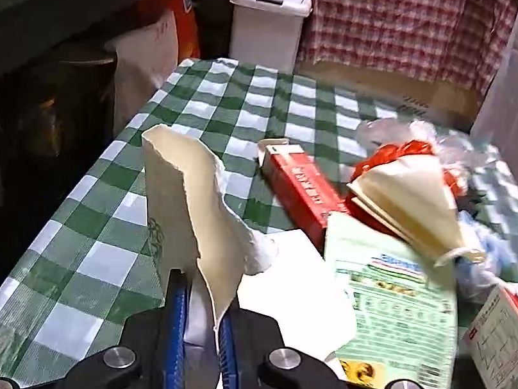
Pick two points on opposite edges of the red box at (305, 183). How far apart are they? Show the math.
Actual size ≈ 4.3 cm
Endpoints: (281, 203), (321, 172)
Apparent size = √((321 − 281)² + (203 − 172)²) = 51 px
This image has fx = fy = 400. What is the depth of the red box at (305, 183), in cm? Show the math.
Depth = focal length × actual size / apparent size = 400 × 4.3 / 51 = 33.7 cm
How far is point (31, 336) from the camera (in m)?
0.204
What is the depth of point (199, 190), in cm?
12.0
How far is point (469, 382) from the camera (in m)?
0.195
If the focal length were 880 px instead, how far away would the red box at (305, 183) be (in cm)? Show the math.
Depth = focal length × actual size / apparent size = 880 × 4.3 / 51 = 74.2 cm
